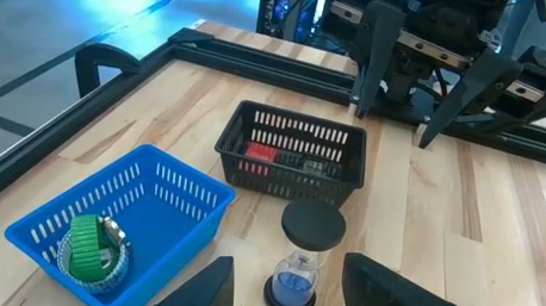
In the wrist camera image, does the blue basket located at (166, 203) need to be moved right or left to be at the round black cap located at (311, 218)?
Right.

Would the black basket located at (320, 153) need to be moved right to sit directly in line with the unmoving gripper?
No.

Which way, closer to the camera or farther from it, must the round black cap located at (311, 218) be carried to arrive at the black basket located at (320, 153)?
Farther.

After the gripper moves 400 mm in its pointing direction, are the fingertips short of the point level with the blue basket located at (166, 203)?
No.

